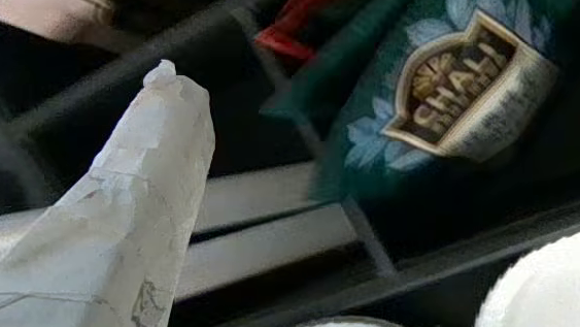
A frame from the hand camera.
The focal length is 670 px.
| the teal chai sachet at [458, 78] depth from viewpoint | 16 cm |
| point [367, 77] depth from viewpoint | 15 cm |
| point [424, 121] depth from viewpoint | 16 cm |
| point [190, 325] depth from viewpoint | 22 cm |
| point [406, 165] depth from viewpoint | 17 cm |
